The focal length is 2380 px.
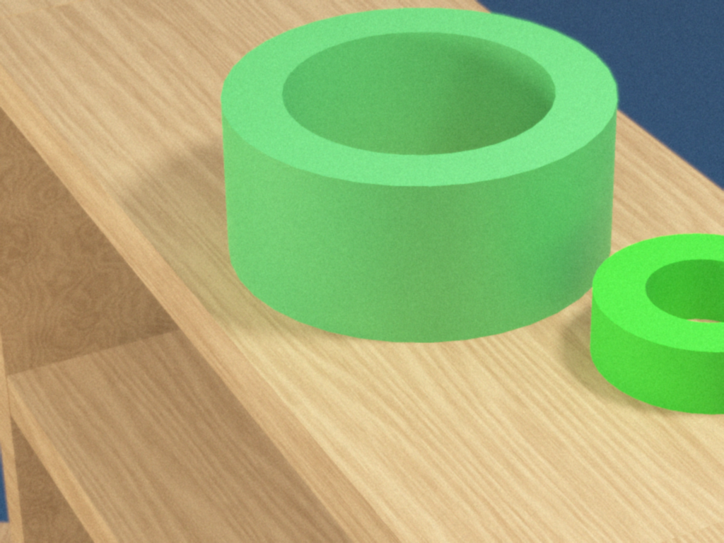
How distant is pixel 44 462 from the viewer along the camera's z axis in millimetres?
869

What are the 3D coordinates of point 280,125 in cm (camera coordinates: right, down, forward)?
(-2.2, -4.0, 64.4)

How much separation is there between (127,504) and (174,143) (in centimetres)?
14.6

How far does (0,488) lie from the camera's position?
7.595 ft

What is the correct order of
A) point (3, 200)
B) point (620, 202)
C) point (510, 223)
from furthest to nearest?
point (3, 200)
point (620, 202)
point (510, 223)

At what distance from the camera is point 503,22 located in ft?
2.29

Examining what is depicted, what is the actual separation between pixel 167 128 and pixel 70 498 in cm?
16.5

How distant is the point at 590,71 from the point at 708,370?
10.9 cm

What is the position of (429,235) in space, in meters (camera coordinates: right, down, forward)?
(0.018, -0.009, 0.621)

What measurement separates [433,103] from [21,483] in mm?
291

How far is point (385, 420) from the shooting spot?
0.61 metres

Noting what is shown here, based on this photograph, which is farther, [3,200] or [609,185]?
[3,200]

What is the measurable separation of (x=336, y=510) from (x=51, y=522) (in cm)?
35.4

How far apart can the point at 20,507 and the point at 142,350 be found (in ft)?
0.26

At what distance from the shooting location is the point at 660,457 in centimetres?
59.1

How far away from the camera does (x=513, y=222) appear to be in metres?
0.62

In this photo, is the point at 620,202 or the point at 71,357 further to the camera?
the point at 71,357

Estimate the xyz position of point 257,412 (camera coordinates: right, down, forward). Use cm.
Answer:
(-2.8, 3.8, 63.7)

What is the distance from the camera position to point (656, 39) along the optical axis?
3156mm

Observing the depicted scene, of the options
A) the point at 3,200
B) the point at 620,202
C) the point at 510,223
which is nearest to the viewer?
the point at 510,223

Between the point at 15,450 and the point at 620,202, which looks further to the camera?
the point at 15,450

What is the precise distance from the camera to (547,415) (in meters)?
0.61

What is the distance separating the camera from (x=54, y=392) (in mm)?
880
